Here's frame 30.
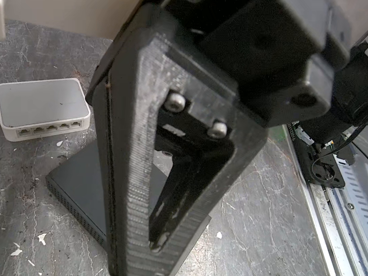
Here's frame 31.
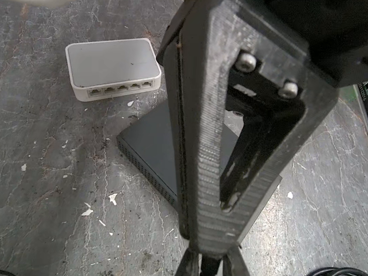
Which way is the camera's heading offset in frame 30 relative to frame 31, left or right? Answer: right
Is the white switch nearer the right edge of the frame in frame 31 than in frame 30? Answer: yes
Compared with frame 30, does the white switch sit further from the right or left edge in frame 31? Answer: left
